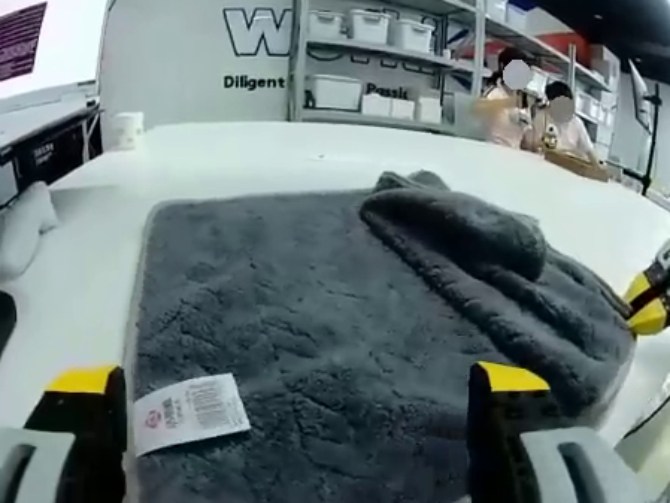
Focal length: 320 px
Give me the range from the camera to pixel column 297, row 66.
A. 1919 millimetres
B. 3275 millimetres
A
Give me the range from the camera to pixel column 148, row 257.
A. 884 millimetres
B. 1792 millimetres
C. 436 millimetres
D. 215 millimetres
D
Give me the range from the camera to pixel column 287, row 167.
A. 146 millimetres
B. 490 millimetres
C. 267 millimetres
B
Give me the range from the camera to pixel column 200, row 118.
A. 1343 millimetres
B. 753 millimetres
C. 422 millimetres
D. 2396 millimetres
D
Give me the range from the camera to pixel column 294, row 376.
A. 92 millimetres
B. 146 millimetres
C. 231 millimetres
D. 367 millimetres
B
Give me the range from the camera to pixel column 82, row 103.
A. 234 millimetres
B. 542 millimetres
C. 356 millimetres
A
